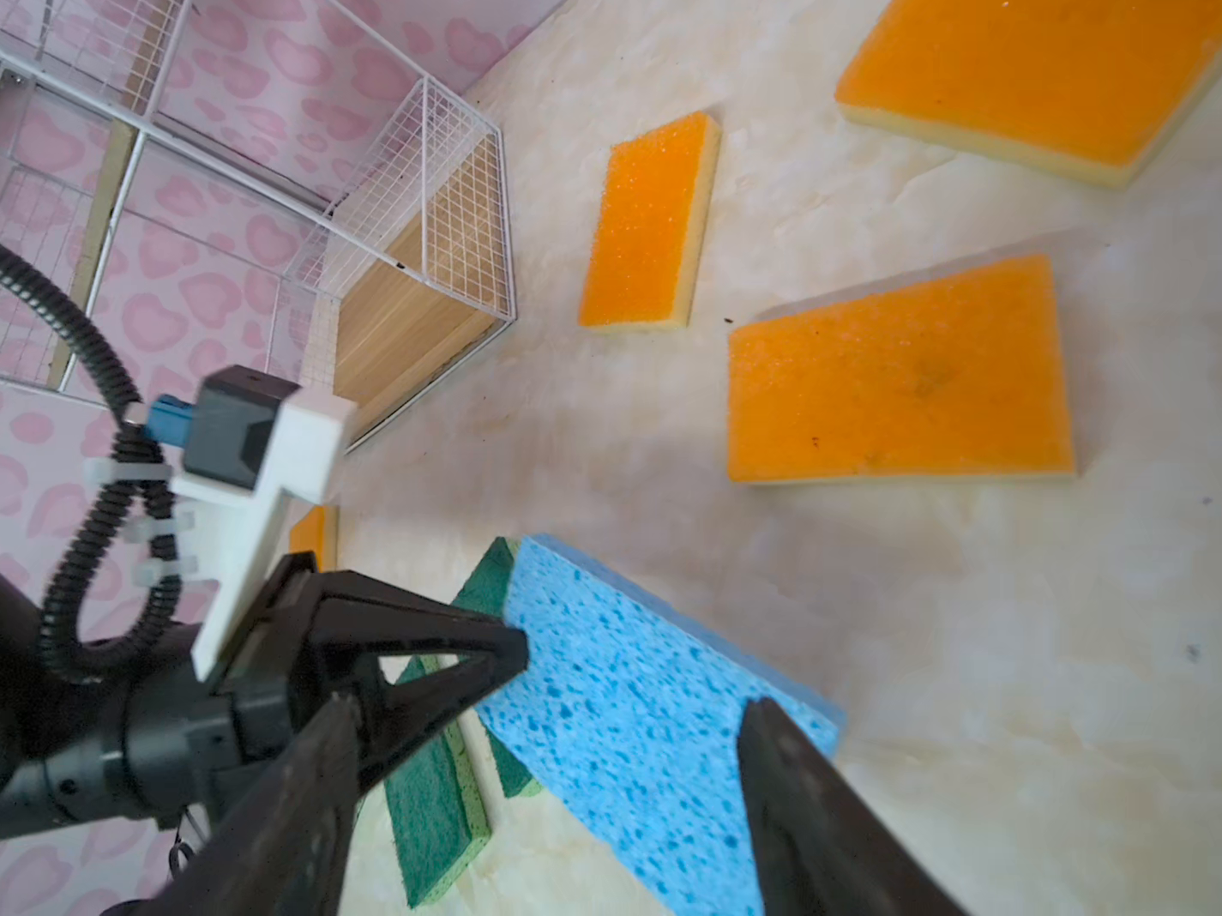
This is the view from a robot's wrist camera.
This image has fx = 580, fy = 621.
Operator: If you tore the picture into two strips with a vertical tear separating the green sponge located at column 437, row 814 from the close orange sponge located at column 660, row 171, which strip would the green sponge located at column 437, row 814 be on, the right or left strip? Format: JSON
Robot: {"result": "left"}
Operator: Which would a lidar pulse from the camera bounce back from later: the blue sponge located at column 620, row 717 or the close orange sponge located at column 660, row 171? Format: JSON
Robot: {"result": "the close orange sponge"}
Operator: Suppose a depth sensor's output is colored so far things are bright and near things are dark. Which of the blue sponge located at column 620, row 717 or the green sponge located at column 437, row 814 shows up brighter? Format: JSON
Robot: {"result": "the green sponge"}
Operator: Looking at the front of a transparency of this image, is the close orange sponge located at column 660, row 171 on the right or left of the green sponge located at column 437, row 814? Format: JSON
Robot: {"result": "right"}
